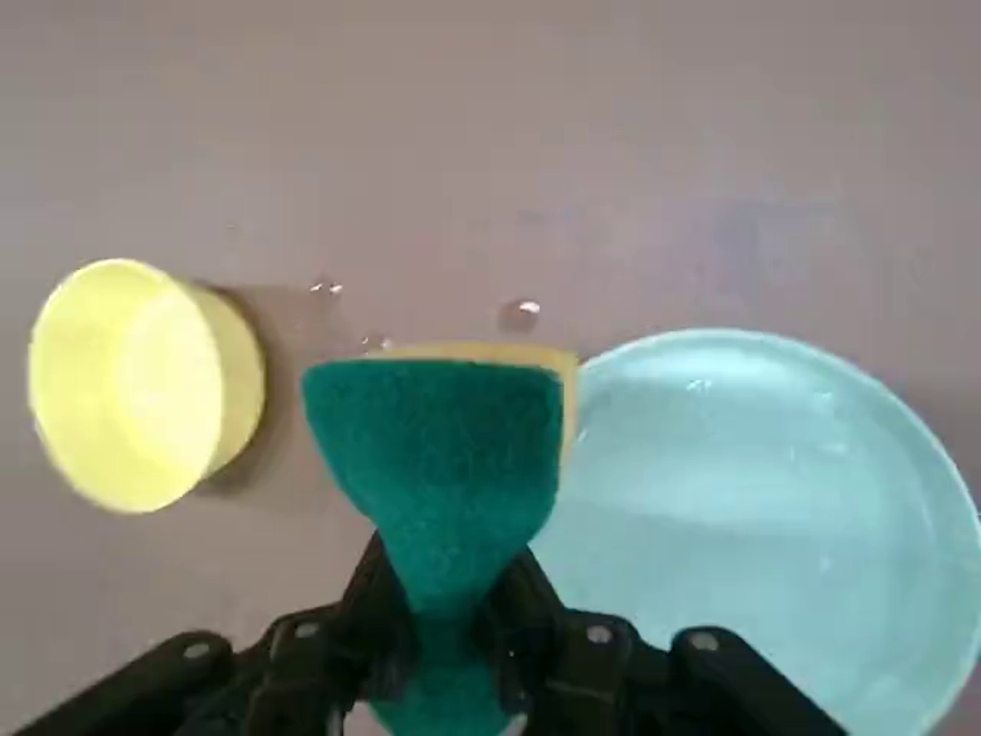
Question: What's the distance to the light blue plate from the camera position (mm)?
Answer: 236 mm

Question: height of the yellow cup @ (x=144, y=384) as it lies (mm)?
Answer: 45 mm

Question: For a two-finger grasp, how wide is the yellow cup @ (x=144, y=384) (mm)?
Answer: 118 mm

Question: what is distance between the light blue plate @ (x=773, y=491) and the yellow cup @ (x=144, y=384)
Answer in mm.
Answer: 317 mm

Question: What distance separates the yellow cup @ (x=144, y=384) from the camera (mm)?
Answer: 321 mm

